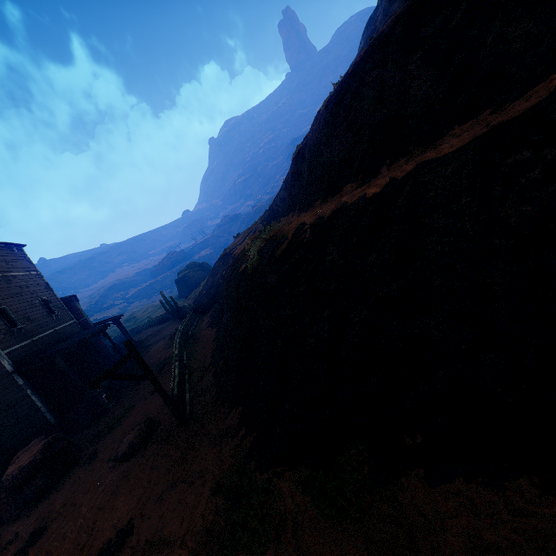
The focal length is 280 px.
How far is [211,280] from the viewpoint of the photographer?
28.9m

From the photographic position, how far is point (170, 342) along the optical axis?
789 inches

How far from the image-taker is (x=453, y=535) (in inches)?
124

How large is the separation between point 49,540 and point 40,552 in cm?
23

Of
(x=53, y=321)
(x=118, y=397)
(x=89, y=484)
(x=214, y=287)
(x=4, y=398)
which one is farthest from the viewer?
(x=214, y=287)

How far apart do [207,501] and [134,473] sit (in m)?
3.37

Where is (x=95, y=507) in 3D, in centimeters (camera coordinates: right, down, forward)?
(-452, 571, 690)

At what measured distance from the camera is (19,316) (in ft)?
49.2

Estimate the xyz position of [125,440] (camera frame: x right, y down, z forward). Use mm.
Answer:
(-5120, 5441, 9336)

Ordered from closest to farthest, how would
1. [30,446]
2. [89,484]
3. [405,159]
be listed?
1. [405,159]
2. [89,484]
3. [30,446]

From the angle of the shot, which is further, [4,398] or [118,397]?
[118,397]

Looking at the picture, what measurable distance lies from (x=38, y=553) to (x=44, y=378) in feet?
31.9

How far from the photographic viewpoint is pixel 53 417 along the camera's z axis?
13164 millimetres

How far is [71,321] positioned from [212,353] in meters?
13.6

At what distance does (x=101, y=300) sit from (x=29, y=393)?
250 feet

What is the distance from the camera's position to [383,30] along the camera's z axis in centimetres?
697

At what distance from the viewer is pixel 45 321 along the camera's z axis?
55.2 ft

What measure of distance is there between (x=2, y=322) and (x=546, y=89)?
2032cm

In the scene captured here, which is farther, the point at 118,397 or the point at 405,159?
the point at 118,397

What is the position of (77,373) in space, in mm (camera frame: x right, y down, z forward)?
(-12133, 5816, 16844)

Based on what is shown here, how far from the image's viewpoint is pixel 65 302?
77.4ft

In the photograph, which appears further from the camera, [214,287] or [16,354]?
[214,287]

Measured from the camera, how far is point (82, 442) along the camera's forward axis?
11781 millimetres
